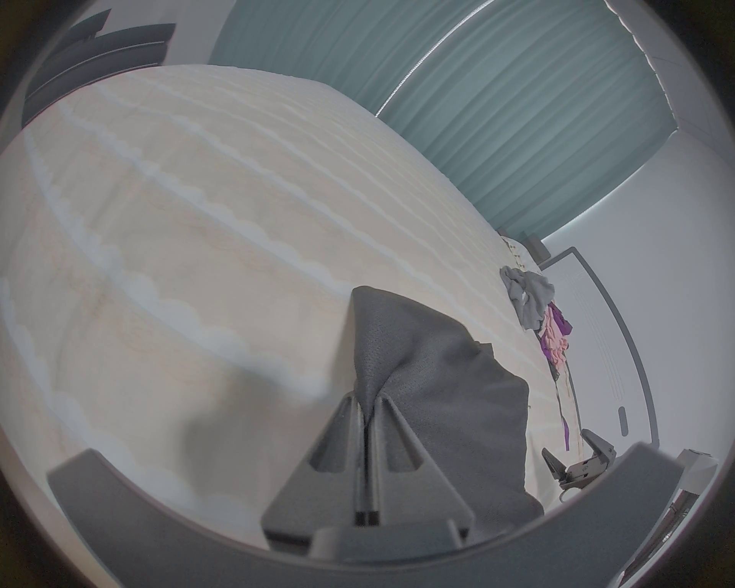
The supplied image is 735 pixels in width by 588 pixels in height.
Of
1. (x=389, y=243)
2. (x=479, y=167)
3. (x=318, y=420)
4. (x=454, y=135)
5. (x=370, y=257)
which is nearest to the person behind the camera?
(x=318, y=420)

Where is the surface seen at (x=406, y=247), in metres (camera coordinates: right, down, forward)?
(0.050, -0.060, 0.248)

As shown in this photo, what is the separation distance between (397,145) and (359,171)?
54.9 cm

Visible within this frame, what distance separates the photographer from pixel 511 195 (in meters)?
1.259

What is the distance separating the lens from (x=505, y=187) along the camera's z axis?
4.032 feet

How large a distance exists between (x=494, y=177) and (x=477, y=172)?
148 millimetres

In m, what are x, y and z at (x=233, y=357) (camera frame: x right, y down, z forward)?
(-0.069, 0.032, 0.088)

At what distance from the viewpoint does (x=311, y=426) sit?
0.094 meters

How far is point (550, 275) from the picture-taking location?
46.34 inches

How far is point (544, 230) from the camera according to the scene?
1381 millimetres

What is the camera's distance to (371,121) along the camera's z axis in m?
0.670

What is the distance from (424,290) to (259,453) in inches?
8.27

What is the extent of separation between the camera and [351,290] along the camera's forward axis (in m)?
0.160

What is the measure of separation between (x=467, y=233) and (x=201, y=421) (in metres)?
0.637

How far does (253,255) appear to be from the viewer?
12.2cm

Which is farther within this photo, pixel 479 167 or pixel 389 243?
pixel 479 167

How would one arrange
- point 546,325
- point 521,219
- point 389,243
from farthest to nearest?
point 521,219 → point 546,325 → point 389,243

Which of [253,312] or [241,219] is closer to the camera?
[253,312]

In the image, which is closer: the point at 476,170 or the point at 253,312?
the point at 253,312

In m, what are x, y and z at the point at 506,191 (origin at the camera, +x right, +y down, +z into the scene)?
(1.093, -0.810, 1.247)

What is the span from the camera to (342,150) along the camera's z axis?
0.965 feet

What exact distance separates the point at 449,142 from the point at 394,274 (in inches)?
58.46

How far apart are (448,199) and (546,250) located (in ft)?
4.635
